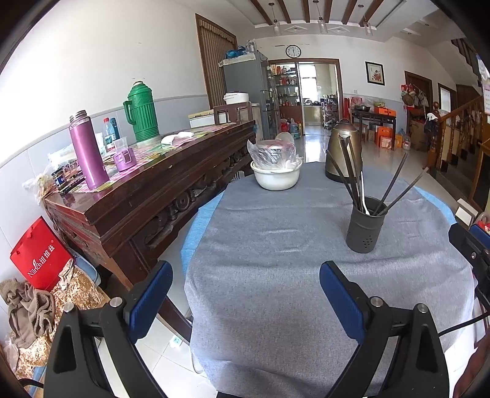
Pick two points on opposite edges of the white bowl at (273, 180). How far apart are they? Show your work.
Actual span ≈ 15.3 cm
Edge pixels: (255, 176), (299, 175)
Apparent span = √((299 − 255)² + (176 − 175)²) = 44 px
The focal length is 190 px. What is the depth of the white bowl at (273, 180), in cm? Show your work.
Depth = focal length × actual span ÷ apparent span = 190 × 15.3 ÷ 44 = 66.1 cm
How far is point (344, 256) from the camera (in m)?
0.357
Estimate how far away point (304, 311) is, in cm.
27.1
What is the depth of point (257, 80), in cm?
244.4
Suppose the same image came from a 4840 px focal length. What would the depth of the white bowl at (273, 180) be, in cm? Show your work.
Depth = focal length × actual span ÷ apparent span = 4840 × 15.3 ÷ 44 = 1683.0 cm
